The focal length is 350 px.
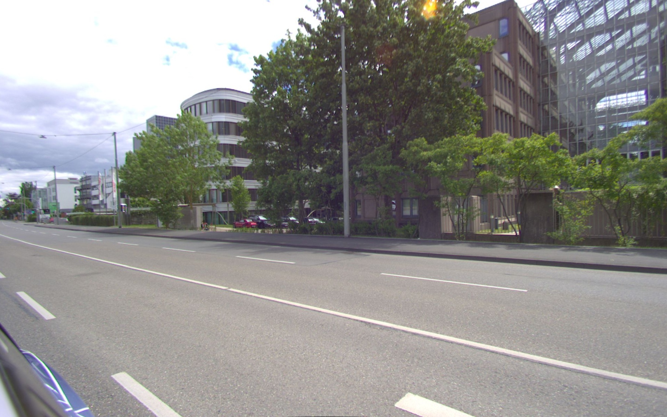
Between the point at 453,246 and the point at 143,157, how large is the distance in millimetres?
28915

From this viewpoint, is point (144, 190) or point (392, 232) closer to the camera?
point (392, 232)

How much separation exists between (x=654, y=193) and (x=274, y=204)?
17563 mm

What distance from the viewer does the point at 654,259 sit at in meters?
8.53

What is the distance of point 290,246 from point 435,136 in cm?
908

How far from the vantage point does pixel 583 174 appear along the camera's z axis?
37.7 feet

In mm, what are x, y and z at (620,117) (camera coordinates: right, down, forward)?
(28293, -8447, 33606)

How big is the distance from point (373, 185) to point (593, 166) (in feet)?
27.8

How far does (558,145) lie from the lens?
12.2 meters

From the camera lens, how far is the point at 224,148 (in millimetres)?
54991

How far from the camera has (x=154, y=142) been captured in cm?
2841

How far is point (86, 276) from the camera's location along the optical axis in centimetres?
893

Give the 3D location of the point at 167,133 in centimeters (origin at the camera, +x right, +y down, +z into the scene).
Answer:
(-1412, -631, 3045)

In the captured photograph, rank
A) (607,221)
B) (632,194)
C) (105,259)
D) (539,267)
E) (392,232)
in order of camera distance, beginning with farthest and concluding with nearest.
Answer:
1. (392,232)
2. (607,221)
3. (105,259)
4. (632,194)
5. (539,267)

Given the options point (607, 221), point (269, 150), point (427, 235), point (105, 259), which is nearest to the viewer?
point (105, 259)

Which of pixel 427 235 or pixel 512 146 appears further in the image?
pixel 427 235

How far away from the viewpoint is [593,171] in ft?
36.6

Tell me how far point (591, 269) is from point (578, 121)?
35384mm

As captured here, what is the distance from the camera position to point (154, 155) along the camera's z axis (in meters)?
28.6

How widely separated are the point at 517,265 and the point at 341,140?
1203cm

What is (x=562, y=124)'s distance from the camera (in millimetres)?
36786

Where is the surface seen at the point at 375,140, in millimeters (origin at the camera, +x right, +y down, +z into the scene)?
(2496, -3425, 18229)

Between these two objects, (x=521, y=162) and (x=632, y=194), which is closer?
(x=632, y=194)
